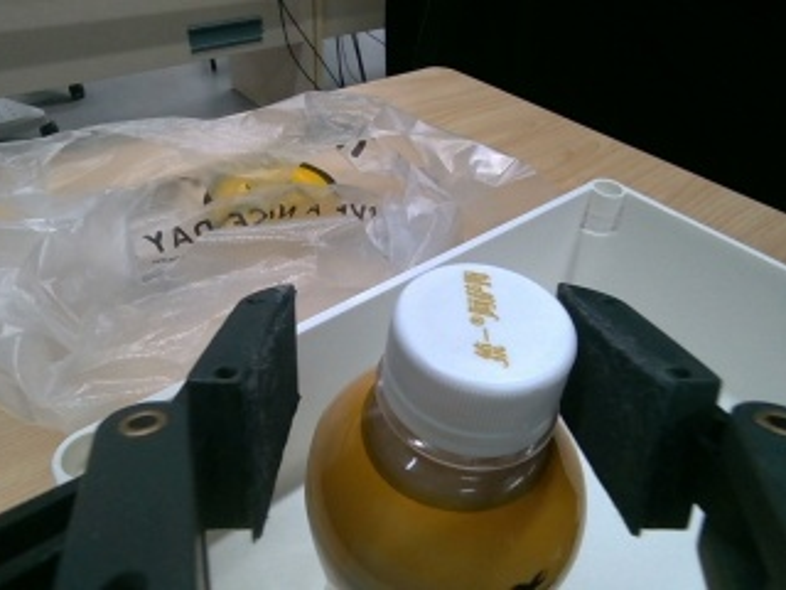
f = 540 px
Q: Give three numbers, x, y, z, in centimeters: the position of the bottle relative to the camera, with axes x right, y up, z backward.
A: (1.2, -3.1, -8.1)
